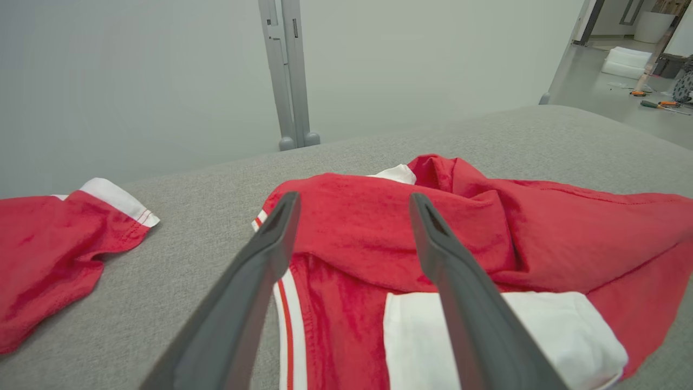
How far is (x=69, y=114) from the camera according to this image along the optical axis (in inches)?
18.37

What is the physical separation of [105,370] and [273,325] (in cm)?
10.3

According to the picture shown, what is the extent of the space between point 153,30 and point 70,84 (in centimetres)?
17.8

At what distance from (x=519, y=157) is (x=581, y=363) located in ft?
0.920

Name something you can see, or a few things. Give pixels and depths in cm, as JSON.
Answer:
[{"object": "red cloth", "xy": [357, 227], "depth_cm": 19.8}]

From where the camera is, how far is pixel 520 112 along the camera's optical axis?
1.716 feet

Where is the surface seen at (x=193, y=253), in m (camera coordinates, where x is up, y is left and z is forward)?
(-0.056, 0.129, 0.220)

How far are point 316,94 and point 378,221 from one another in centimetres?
51.5

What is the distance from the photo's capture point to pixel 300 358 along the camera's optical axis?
0.157 meters

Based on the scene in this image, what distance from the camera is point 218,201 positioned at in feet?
0.902

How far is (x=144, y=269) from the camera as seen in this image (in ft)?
0.680

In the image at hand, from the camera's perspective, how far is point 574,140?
403 mm

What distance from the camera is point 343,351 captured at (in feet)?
0.519

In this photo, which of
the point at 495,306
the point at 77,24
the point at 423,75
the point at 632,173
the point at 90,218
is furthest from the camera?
the point at 423,75

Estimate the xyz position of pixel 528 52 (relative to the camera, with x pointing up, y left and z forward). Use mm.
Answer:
(430, -582, 823)

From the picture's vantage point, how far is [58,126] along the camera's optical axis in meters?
0.469

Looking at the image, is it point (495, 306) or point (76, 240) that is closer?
point (495, 306)

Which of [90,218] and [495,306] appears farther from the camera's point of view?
[90,218]
